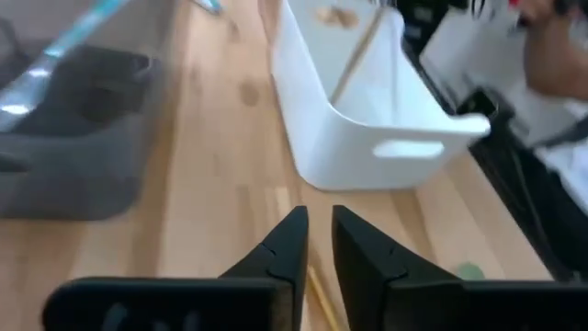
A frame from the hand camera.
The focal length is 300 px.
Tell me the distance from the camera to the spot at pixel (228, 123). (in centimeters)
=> about 26.1 centimetres
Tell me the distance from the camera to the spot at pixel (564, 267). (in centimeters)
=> about 26.5 centimetres
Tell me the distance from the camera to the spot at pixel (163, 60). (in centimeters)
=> about 29.0 centimetres
